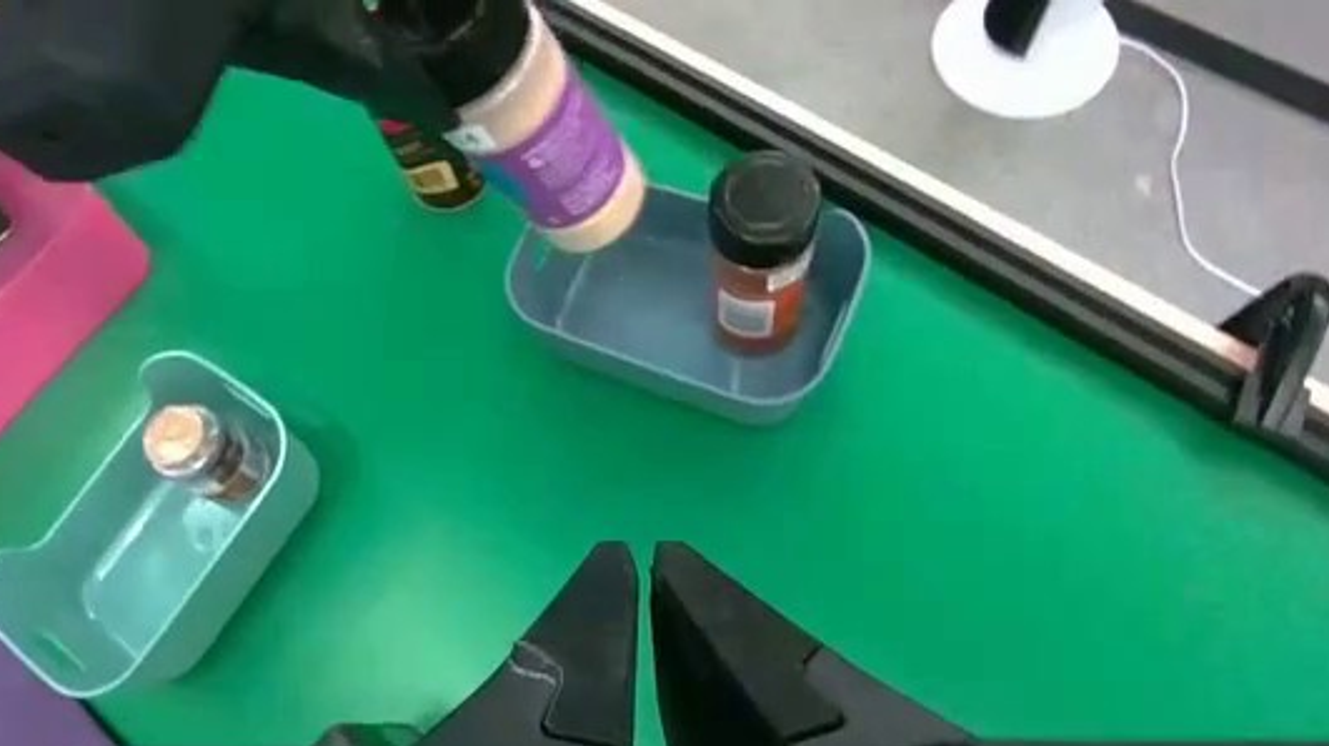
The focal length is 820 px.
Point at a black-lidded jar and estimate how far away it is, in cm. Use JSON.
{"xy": [764, 211], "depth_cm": 32.2}
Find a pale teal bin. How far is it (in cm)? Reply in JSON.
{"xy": [108, 602], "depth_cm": 42.8}
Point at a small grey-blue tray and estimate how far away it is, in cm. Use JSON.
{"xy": [619, 304], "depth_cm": 43.5}
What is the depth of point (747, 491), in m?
0.397
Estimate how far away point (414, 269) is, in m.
0.469
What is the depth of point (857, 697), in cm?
6.6
